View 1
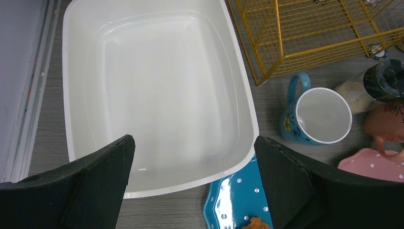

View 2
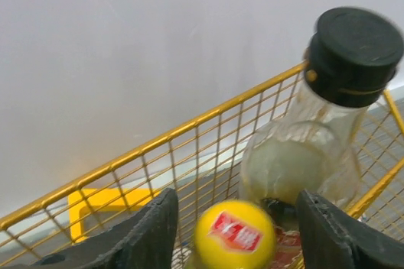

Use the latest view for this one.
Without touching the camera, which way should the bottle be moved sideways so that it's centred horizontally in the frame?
left
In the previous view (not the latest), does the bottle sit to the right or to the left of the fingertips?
right
